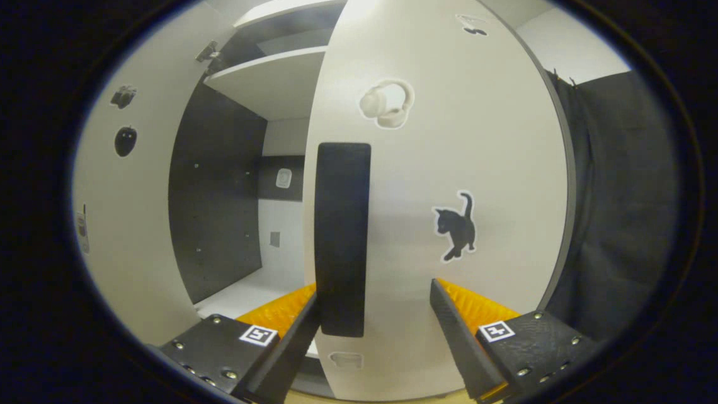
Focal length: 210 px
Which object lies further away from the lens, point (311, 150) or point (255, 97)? point (255, 97)
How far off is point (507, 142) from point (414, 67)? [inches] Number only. 4.3
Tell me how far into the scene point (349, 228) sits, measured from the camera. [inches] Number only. 4.5
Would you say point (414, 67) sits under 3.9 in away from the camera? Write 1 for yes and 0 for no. 0
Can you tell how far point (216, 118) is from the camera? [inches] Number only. 11.3
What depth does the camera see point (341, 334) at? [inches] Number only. 4.6
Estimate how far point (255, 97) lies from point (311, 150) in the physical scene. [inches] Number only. 13.1
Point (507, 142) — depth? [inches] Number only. 5.0
